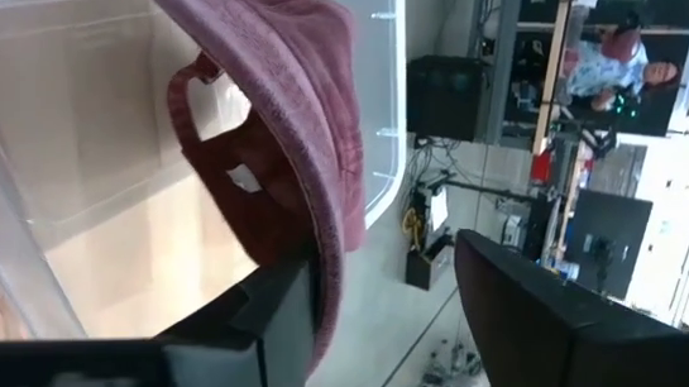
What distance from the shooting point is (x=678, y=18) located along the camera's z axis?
3.313 m

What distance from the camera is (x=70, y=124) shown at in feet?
0.831

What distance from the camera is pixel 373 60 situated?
285 millimetres

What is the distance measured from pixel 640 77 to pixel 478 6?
1246 mm

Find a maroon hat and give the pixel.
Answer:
[297,72]

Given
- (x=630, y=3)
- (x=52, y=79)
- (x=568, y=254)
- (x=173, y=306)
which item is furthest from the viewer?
(x=568, y=254)

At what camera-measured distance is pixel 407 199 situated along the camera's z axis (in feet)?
10.038

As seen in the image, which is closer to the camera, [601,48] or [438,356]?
[601,48]

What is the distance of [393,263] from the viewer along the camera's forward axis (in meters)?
3.081

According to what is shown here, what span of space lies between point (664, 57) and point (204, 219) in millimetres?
4378

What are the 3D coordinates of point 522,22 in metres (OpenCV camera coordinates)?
(1.137, -1.092, 2.536)

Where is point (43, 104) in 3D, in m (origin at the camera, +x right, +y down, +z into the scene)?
(-0.174, -0.052, 0.239)

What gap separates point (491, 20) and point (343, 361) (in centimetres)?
252.3

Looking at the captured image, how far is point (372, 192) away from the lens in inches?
11.64

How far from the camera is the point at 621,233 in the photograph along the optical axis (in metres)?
2.663

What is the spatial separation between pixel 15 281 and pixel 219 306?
4.48 inches

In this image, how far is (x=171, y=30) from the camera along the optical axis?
11.53 inches

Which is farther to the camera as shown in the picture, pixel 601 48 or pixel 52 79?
pixel 601 48
